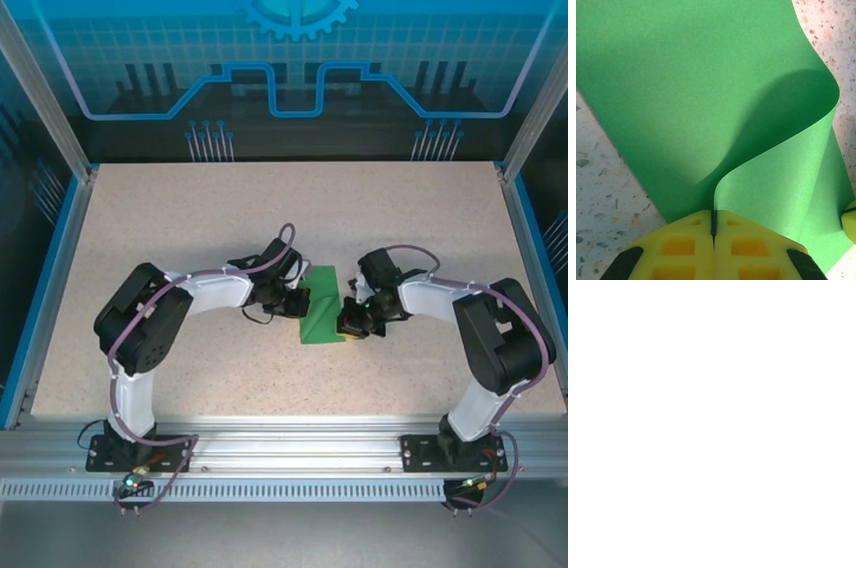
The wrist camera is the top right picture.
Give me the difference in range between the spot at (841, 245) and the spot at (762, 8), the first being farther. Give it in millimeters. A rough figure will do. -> The gap is 40mm.
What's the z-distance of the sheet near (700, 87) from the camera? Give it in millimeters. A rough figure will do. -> Maybe 89mm.
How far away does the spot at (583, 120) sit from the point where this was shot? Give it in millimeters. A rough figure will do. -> I'd estimate 74mm.
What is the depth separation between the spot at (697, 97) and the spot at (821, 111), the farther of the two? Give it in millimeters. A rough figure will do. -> About 29mm.
